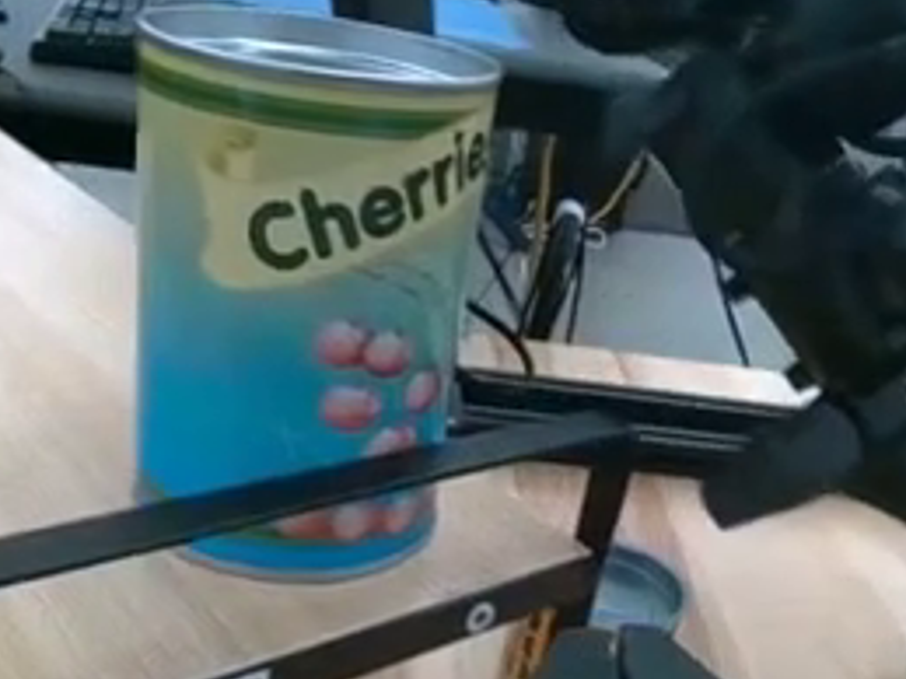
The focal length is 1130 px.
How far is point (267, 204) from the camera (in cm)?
19.7
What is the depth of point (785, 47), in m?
0.37
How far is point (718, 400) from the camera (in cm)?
70.8
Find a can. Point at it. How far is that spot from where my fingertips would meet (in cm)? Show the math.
Where the fingertips would meet: at (608, 678), depth ≈ 10.9 cm
Can: at (313, 117), depth ≈ 19.0 cm
Ahead = object depth - fingertip depth = 19.0 - 10.9 = 8.1 cm
Right of the fingertips ≈ -4.2 cm
Down from the fingertips ≈ -8.1 cm
Straight-line distance = √(ahead² + right² + down²) = √(8.1² + (-4.2)² + (-8.1)²) = 12.2 cm
